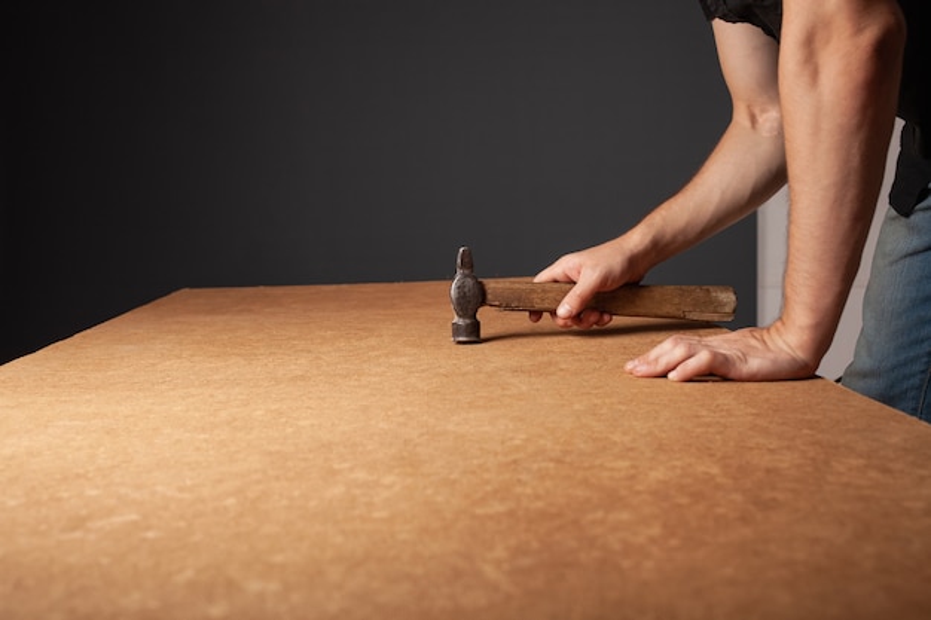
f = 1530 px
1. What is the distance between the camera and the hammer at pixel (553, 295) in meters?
1.69 metres
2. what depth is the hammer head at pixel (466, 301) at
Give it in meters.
1.65 metres
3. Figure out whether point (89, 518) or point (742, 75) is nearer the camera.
point (89, 518)
